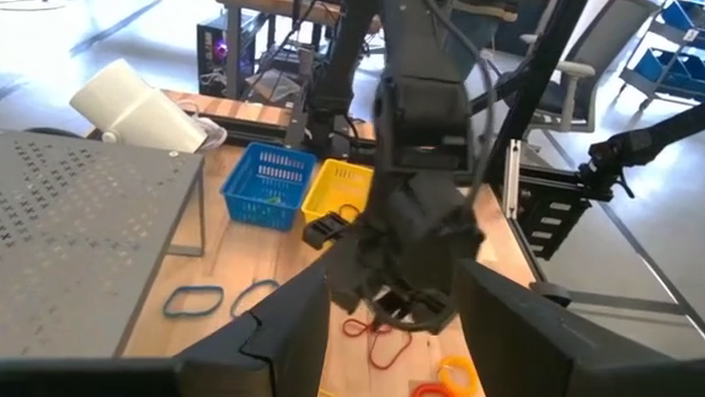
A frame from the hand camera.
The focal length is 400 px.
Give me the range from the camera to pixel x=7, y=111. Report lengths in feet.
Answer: 7.2
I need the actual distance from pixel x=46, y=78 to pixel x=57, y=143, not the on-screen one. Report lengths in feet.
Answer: 9.1
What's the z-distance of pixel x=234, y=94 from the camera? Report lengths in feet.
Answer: 7.4
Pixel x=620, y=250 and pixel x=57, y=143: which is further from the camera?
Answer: pixel x=620, y=250
